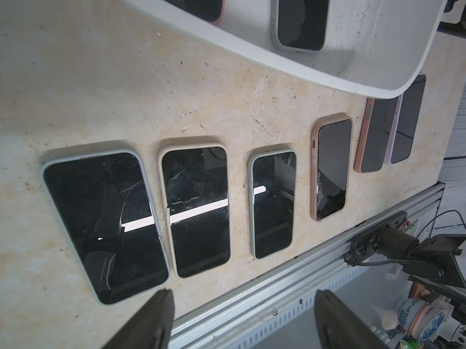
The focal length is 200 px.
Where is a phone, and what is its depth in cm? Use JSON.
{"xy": [98, 193], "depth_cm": 17.2}
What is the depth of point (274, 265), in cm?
32.1
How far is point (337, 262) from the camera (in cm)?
39.9
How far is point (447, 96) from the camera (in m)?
0.43
